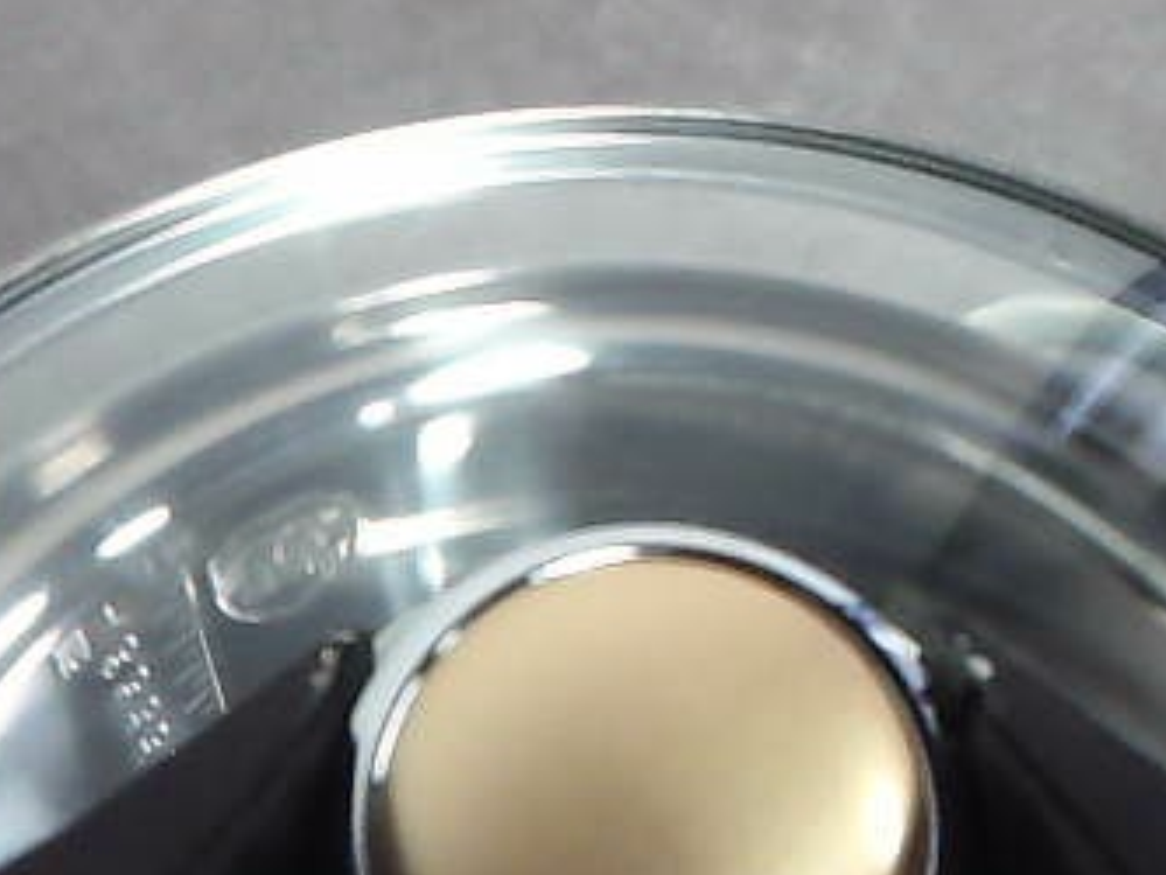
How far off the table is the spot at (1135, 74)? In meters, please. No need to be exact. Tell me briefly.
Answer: Its height is 0.00 m.
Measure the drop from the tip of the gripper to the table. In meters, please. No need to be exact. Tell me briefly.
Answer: The tips are 0.22 m up.
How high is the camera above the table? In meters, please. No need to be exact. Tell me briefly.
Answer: The camera is at 0.33 m.
